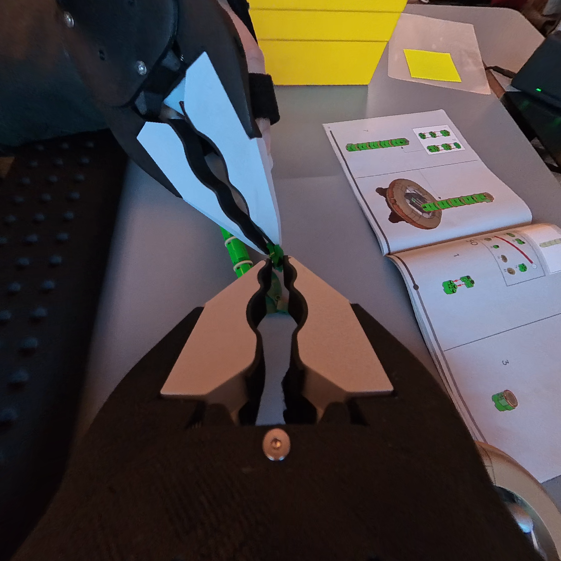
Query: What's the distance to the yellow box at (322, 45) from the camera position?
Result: 28.5 cm
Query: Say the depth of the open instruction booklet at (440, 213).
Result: 25.0 cm
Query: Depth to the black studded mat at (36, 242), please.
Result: 19.1 cm
